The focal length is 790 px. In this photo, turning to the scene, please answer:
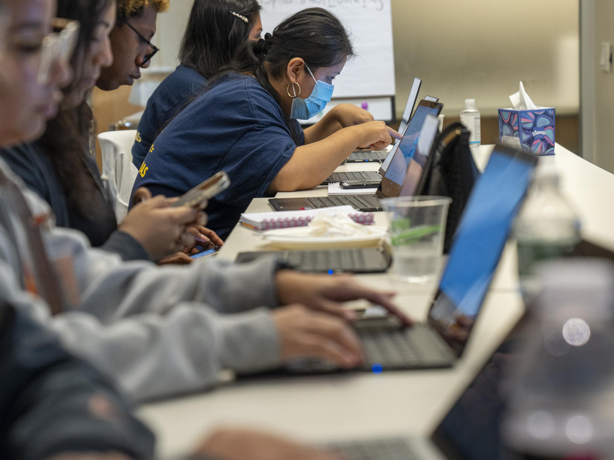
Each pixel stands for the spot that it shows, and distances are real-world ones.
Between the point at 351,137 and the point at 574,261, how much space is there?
173 cm

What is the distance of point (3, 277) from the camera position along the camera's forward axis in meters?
0.72

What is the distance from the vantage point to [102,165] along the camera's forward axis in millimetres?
2870

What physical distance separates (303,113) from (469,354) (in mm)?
1852

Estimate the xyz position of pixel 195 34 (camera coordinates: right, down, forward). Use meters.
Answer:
(-0.44, -0.77, 3.11)

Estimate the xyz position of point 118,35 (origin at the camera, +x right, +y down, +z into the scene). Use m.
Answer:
(-0.57, -0.59, 2.36)

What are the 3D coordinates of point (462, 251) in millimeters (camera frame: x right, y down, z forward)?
(196, 28, 1007)

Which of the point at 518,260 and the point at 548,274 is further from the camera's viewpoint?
the point at 518,260

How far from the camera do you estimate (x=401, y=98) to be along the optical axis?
4.53 metres

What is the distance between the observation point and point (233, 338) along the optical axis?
87 centimetres

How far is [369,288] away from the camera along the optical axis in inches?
40.8

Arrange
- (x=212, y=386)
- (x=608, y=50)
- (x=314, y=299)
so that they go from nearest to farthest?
(x=212, y=386), (x=314, y=299), (x=608, y=50)

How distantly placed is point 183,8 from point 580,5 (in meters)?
2.18

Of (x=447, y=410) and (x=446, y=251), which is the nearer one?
(x=447, y=410)

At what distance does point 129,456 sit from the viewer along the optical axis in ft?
1.89

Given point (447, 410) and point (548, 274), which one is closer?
point (548, 274)

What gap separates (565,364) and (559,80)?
432 centimetres

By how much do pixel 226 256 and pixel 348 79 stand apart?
3.12 m

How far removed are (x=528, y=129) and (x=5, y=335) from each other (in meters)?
2.35

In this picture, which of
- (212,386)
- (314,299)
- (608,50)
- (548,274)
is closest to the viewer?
(548,274)

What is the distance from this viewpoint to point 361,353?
90 cm

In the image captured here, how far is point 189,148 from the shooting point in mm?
2322

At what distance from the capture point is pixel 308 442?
0.71 meters
